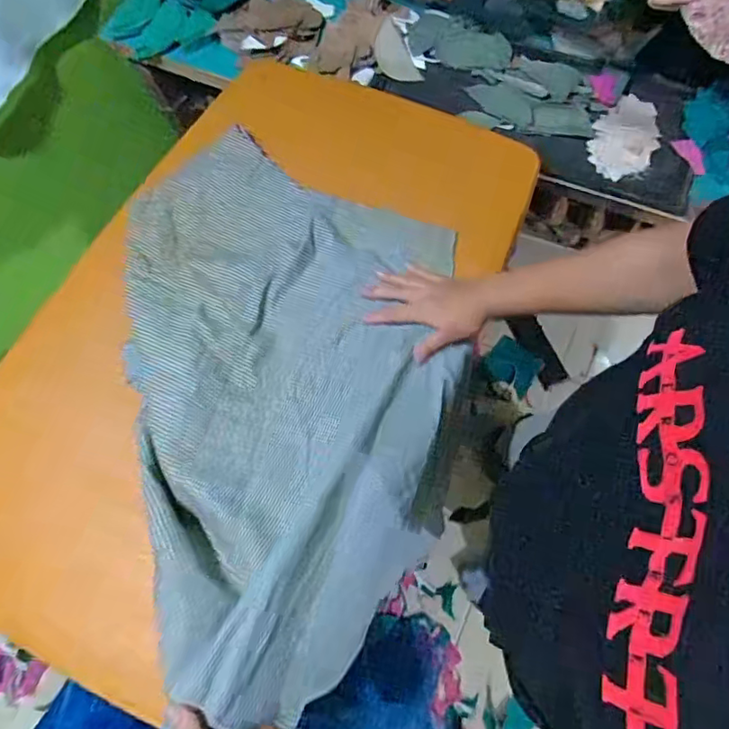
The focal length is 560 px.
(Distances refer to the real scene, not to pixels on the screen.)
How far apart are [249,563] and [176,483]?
0.344 feet

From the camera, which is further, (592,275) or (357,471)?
(357,471)

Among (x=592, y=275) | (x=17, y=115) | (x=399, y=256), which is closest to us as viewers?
(x=592, y=275)

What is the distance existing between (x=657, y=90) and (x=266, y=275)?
0.672 meters

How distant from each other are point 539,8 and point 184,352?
797mm

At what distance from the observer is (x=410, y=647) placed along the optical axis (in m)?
1.186

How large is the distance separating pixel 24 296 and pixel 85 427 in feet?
3.119

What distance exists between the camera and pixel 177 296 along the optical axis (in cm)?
66.0

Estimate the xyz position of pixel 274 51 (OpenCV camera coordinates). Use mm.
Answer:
(-149, -522, 893)

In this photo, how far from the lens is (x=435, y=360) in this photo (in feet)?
2.037

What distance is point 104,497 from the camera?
63.6cm

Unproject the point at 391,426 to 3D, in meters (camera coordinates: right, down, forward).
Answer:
(0.032, 0.063, 0.610)

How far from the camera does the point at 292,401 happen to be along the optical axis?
62.3 cm

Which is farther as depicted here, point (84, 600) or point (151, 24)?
point (151, 24)

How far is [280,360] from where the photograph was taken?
2.097 ft

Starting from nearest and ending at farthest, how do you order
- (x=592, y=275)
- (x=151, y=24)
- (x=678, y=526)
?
(x=678, y=526)
(x=592, y=275)
(x=151, y=24)

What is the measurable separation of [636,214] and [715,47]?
29.6cm

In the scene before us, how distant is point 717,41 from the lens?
0.529 metres

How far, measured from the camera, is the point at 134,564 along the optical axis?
61.9 centimetres

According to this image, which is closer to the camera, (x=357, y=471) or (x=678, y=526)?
(x=678, y=526)

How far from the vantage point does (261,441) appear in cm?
60.5

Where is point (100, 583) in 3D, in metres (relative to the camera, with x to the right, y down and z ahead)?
(-0.249, 0.206, 0.607)

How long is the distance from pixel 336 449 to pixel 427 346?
0.475 feet
